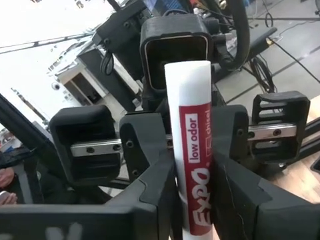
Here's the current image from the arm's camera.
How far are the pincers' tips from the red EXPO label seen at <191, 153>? The gap from the gripper tips to the red EXPO label seen at <191, 153> is around 0.024 metres.
